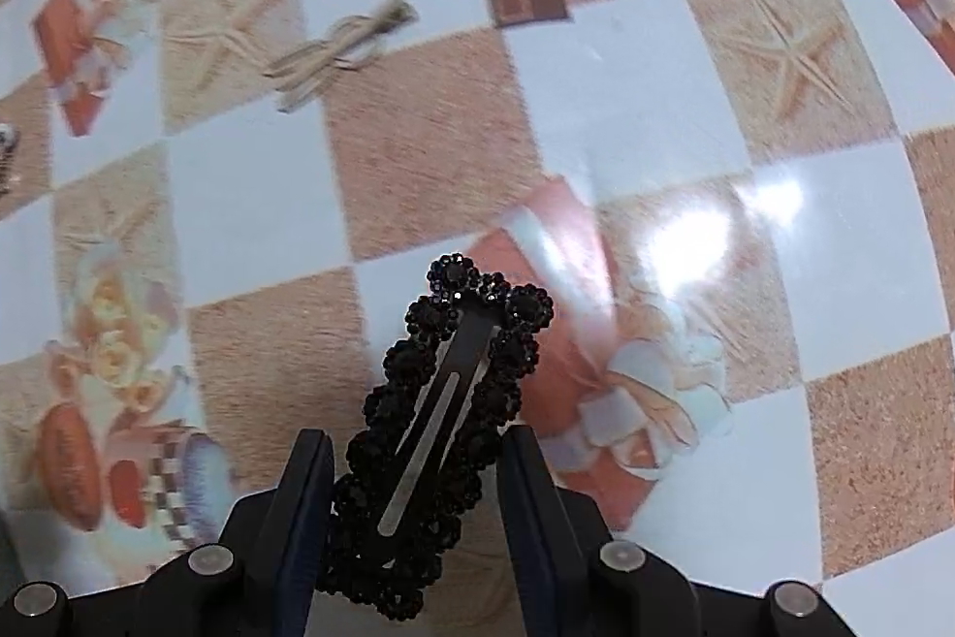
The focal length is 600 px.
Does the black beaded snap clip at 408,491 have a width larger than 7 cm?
No.

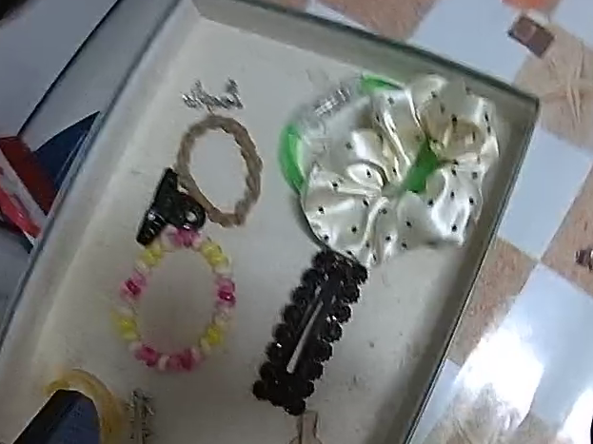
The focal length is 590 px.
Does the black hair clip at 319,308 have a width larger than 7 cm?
No.

